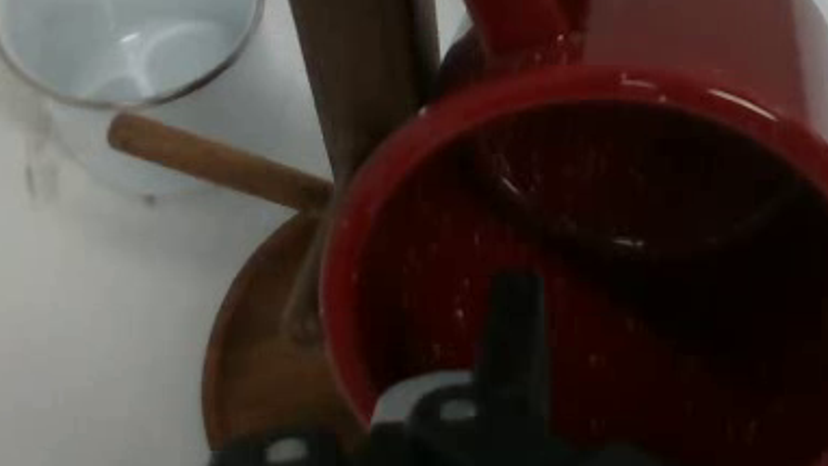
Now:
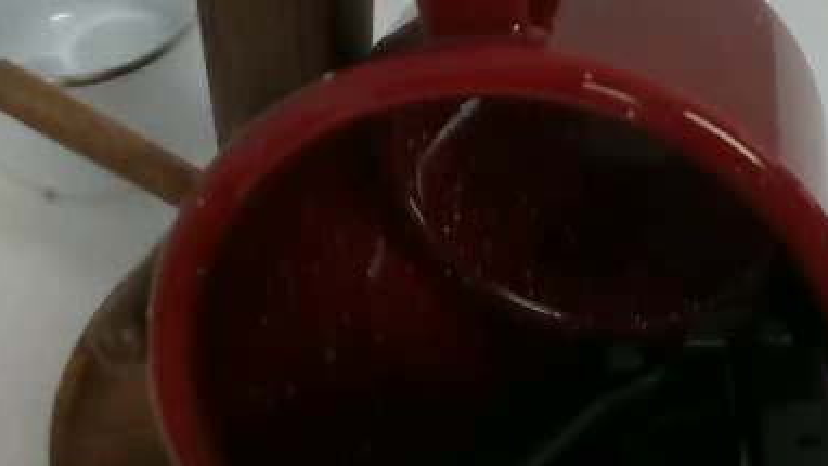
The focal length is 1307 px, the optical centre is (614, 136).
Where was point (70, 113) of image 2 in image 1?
[188, 146]
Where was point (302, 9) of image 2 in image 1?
[386, 41]
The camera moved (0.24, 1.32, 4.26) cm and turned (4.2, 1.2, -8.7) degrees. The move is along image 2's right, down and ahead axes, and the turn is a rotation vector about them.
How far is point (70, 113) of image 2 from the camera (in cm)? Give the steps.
Match in image 1: (188, 146)
Lens distortion: small
Without the rotation = (188, 146) rotated by (-4.2, -1.2, 8.7) degrees = (153, 175)
Disparity in x = 153 − 70 = 83 px
Pixels from centre = 153 − 614 = -461 px
Depth = (focal length × move right − pixels from centre × move ahead) ÷ disparity = (1307 × 0.24 − (-461) × 4.26) ÷ 83 = (313.68 − (-1963.86)) ÷ 83 = 2277.54 ÷ 83 = 27.4 cm
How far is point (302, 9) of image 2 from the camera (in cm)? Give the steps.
Match in image 1: (386, 41)
Lens distortion: small
Without the rotation = (386, 41) rotated by (-4.2, -1.2, 8.7) degrees = (368, 101)
Disparity in y = 101 − 9 = 92 px
Pixels from centre = 101 − 136 = -35 px
Depth = (focal length × move down − pixels from centre × move ahead) ÷ disparity = (1307 × 1.32 − (-35) × 4.26) ÷ 92 = (1725.24 − (-149.1)) ÷ 92 = 1874.34 ÷ 92 = 20.4 cm
